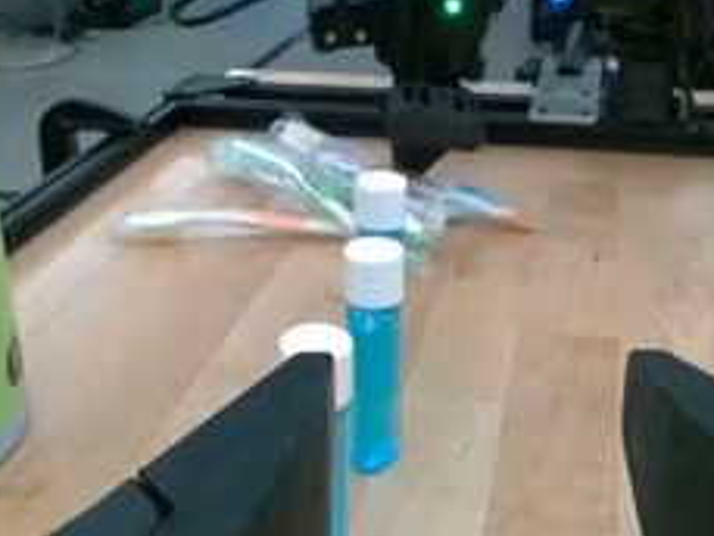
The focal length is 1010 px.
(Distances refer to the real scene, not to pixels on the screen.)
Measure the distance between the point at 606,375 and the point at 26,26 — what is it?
4836 mm

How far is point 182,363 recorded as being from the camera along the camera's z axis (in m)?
0.498

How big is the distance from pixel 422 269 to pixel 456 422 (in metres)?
0.155

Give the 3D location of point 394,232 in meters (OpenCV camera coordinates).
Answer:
(0.016, -0.016, 0.425)

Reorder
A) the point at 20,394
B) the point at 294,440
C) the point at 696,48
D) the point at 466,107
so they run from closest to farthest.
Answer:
1. the point at 294,440
2. the point at 20,394
3. the point at 466,107
4. the point at 696,48

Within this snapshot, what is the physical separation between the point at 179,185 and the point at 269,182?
0.066 m

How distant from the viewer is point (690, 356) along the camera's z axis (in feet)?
1.606

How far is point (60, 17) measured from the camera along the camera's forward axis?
467.1 cm

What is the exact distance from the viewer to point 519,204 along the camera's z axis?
0.672m

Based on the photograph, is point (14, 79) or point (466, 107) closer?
point (466, 107)

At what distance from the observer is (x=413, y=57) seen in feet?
1.996

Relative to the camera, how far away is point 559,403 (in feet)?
1.498

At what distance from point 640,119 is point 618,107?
0.019 meters

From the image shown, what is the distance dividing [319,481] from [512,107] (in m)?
0.749

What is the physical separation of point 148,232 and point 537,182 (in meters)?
0.270

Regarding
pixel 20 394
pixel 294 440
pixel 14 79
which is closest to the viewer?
pixel 294 440

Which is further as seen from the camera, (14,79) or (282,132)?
(14,79)

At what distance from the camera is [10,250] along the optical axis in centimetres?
61.9

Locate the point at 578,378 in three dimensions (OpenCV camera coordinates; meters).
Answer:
(0.104, 0.051, 0.475)

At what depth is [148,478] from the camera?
7.6 cm

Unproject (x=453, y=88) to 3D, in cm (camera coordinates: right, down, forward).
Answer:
(6.0, -11.0, 61.3)

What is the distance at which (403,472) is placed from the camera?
0.415 m

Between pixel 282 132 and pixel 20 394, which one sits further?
pixel 282 132
